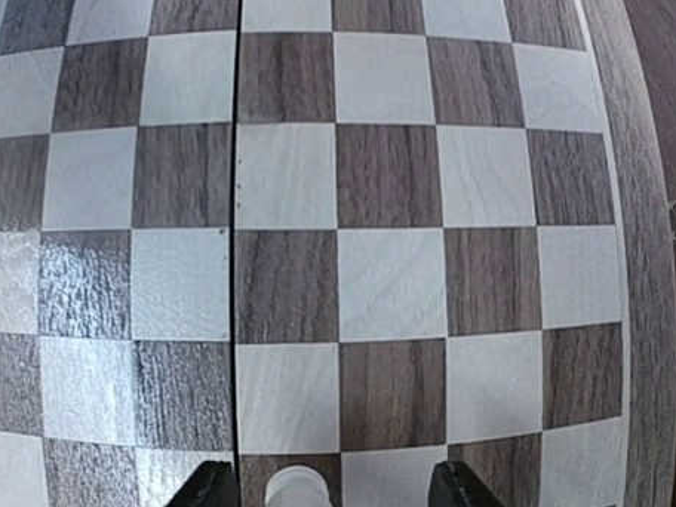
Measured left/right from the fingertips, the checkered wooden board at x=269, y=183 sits 1.7 cm left.
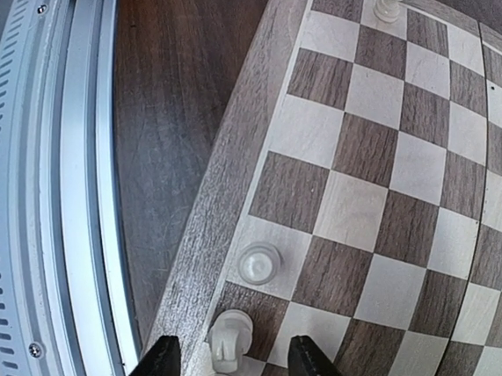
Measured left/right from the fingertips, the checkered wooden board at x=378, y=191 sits 6.7 cm right.
